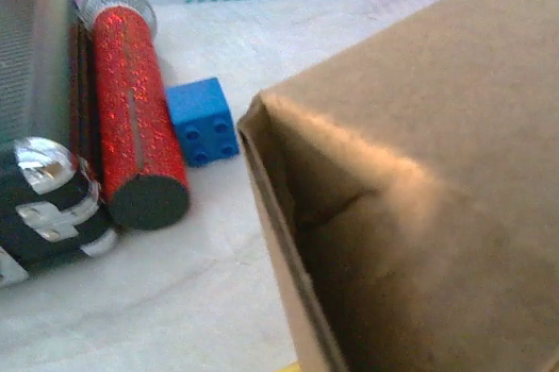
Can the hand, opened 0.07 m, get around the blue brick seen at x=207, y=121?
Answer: yes
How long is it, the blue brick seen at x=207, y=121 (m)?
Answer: approx. 0.048 m
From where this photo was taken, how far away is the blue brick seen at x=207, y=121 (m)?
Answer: approx. 0.229 m
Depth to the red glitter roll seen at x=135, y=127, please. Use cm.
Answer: approx. 21.0 cm
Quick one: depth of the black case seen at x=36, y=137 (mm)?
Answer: approx. 164 mm
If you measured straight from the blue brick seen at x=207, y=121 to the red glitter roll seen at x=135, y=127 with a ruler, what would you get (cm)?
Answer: approx. 3.7 cm
